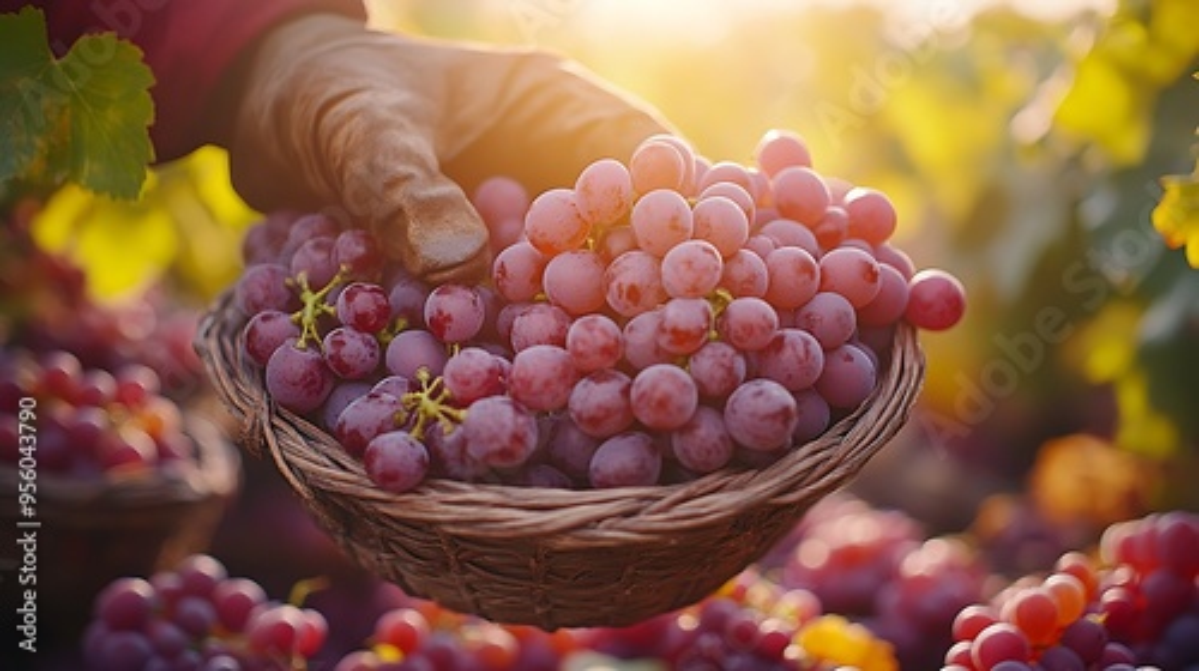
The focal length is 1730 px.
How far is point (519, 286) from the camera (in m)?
0.561
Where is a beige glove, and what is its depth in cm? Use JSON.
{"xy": [418, 130], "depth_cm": 59.9}
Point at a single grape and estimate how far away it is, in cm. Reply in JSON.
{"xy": [624, 461], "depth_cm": 52.5}
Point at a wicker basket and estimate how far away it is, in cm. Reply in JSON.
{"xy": [557, 526], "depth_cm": 51.1}
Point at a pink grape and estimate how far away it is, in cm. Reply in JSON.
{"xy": [761, 415], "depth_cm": 52.0}
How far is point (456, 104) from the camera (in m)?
0.635
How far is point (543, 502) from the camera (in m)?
0.516
